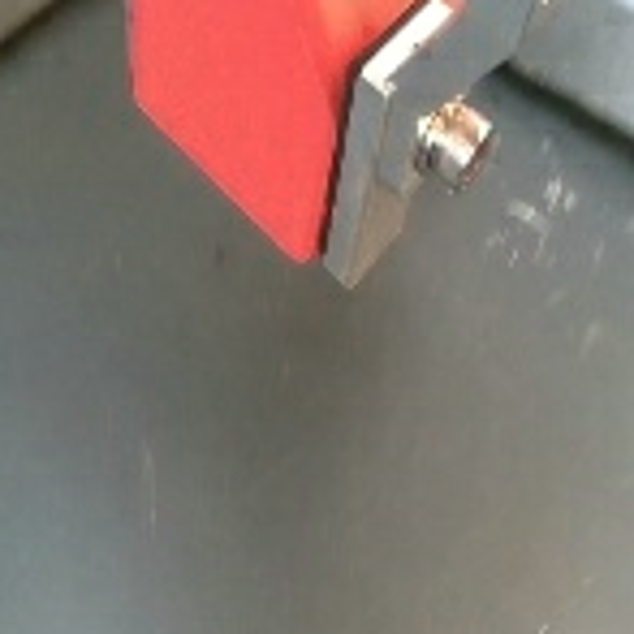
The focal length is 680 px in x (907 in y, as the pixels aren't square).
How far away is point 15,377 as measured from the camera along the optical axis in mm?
180

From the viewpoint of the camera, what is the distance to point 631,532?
0.616ft

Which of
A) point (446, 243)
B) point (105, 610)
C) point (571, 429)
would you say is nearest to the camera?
point (105, 610)

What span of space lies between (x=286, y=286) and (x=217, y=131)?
0.243 feet

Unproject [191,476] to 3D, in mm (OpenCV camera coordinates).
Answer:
(-33, 31, 175)

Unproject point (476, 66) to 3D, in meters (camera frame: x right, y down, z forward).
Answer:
(0.024, -0.029, 0.106)

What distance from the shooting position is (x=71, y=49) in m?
0.246

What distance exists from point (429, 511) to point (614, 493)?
5.0 centimetres

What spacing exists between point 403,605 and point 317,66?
0.329 feet

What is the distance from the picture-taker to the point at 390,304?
21.1cm

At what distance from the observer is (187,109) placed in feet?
0.462

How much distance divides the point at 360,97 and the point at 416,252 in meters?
0.111

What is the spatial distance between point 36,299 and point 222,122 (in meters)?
0.089

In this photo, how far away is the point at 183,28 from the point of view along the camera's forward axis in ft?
0.438

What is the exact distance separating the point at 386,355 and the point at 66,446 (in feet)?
0.301

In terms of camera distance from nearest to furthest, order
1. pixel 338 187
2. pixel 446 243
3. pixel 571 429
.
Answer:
1. pixel 338 187
2. pixel 571 429
3. pixel 446 243

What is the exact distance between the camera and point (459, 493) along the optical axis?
18.5cm

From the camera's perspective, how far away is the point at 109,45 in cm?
24.9

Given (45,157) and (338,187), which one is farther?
(45,157)

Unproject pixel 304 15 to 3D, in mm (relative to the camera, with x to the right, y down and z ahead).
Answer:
(-2, -40, 120)

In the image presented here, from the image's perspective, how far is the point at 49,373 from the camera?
0.182 m

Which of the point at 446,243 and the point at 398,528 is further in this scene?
the point at 446,243

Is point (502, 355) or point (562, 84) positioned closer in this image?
point (502, 355)
